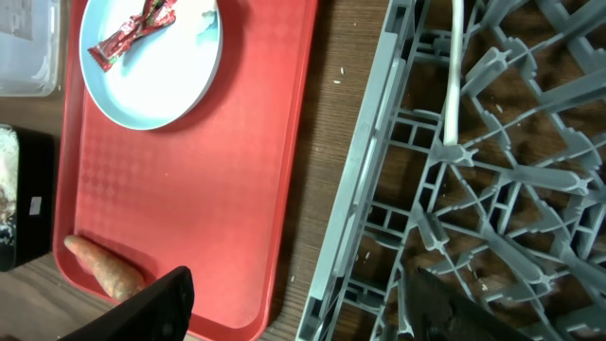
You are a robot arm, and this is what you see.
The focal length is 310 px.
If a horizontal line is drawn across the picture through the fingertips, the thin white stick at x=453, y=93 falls above it.
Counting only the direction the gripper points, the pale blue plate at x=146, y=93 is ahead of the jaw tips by 26.9 cm.
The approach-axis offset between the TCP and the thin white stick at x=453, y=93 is 14.6 cm.
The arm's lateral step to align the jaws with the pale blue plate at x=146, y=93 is 17.2 cm left.
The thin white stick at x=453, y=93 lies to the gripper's right.
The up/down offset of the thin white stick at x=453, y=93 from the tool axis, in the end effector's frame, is 3.1 cm up.
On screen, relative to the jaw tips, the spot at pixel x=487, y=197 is higher.
